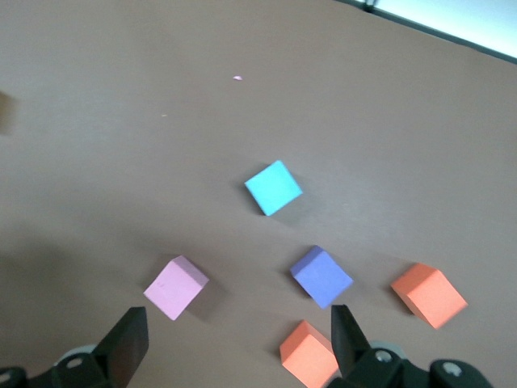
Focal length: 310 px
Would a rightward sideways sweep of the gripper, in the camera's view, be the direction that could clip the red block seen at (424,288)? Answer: yes
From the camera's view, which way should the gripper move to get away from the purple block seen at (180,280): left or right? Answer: right
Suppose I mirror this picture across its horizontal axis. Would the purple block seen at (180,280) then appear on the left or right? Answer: left
